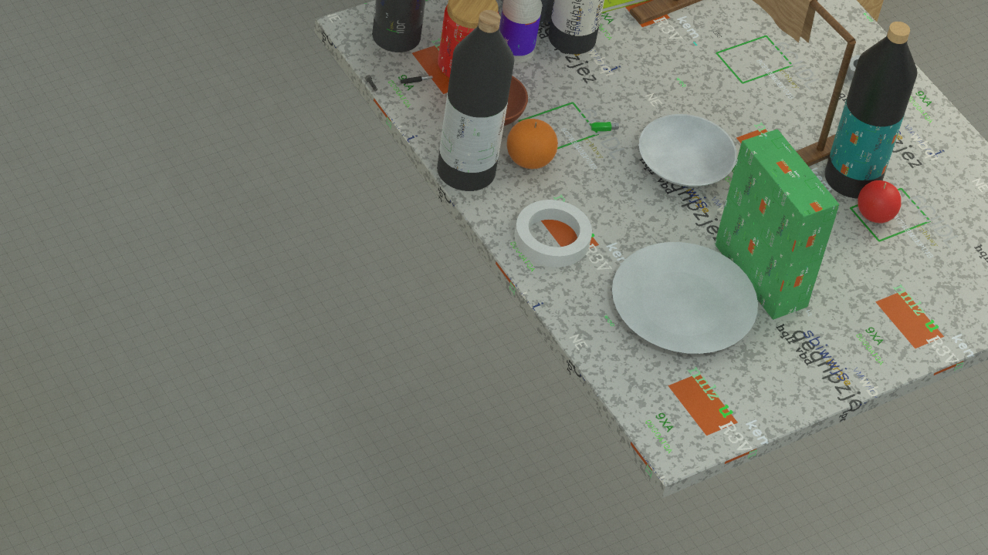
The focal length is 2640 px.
Depth of the bottle seen at [872, 113] from the viewer? In metres, please. Return JSON. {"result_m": 3.86}
Tell me the width of the bottle seen at [872, 113] in the real world. In metres, please. Return JSON. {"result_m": 0.09}
Quick one: is the roll of tape under 0.24 m wide? Return JSON. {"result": true}
Depth to the roll of tape, please. In metres, please. Return JSON. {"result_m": 3.81}
